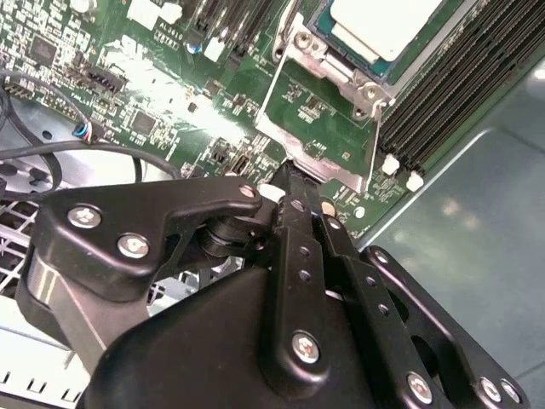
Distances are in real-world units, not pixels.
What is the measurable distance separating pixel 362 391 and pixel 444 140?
175 millimetres

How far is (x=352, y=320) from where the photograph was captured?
0.08 m

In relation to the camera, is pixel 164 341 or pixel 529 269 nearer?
pixel 164 341

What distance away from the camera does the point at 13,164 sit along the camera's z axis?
22.1cm

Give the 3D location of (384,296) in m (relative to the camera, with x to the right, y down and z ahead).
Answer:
(0.031, 0.025, 0.091)

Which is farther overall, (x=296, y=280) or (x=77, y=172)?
(x=77, y=172)

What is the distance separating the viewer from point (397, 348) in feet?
0.24

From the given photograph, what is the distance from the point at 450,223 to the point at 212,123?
144mm

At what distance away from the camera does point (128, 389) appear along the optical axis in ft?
0.16

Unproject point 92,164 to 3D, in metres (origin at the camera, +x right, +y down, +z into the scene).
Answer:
(-0.117, -0.025, 0.220)

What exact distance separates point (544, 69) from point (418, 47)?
2.81 inches

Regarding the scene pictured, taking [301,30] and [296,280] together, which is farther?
[301,30]

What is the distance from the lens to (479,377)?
0.08m

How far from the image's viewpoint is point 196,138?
19.9 centimetres

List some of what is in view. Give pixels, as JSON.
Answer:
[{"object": "cpu cover", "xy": [337, 172]}]

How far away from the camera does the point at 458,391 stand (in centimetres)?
8.2

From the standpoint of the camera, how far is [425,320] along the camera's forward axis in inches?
3.93

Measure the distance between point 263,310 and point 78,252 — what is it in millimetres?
39
